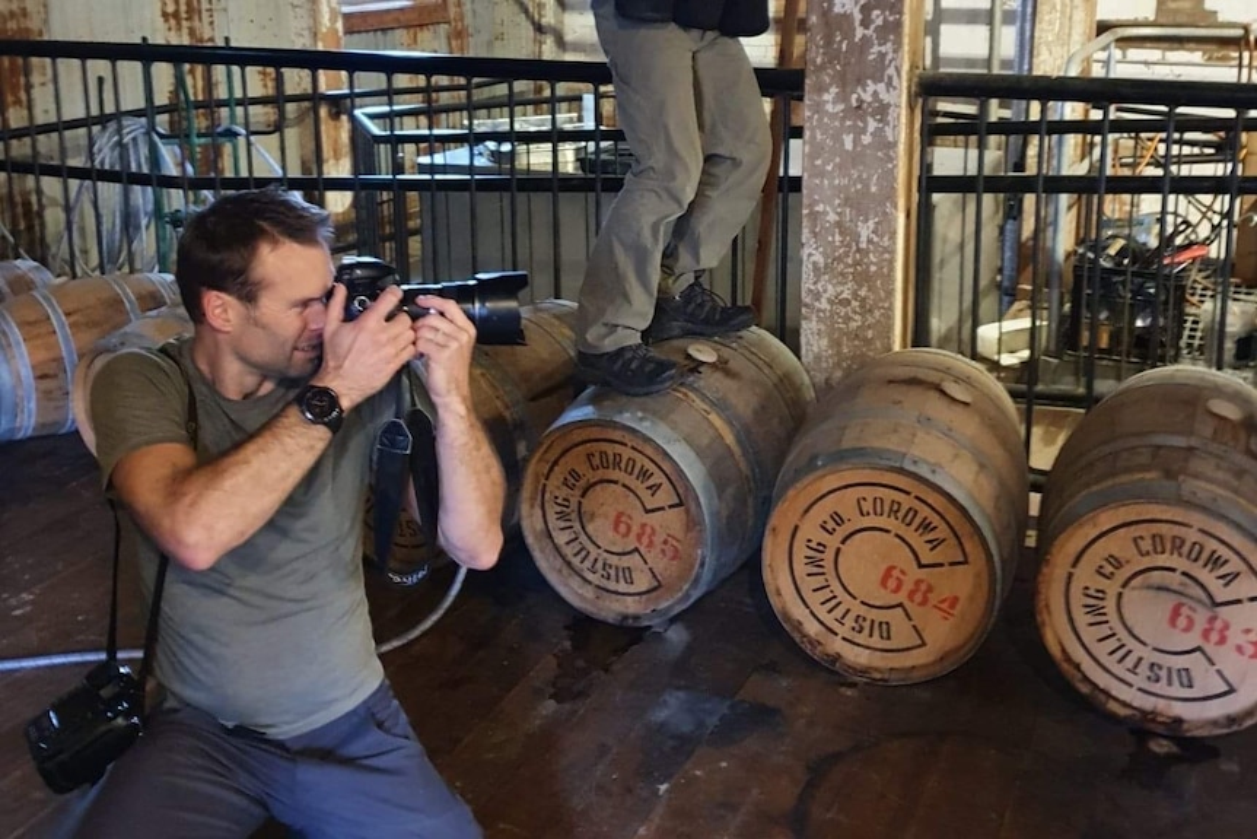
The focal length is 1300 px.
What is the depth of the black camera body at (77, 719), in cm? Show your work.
Opposite edges: (36, 772), (142, 684)
Actual size ≈ 19.0 cm
Size in pixels = √((142 - 36)² + (772 - 684)²) = 138 px
Distance from the camera = focal length · actual size / size in pixels = 1300 · 19.0 / 138 = 179.0 cm
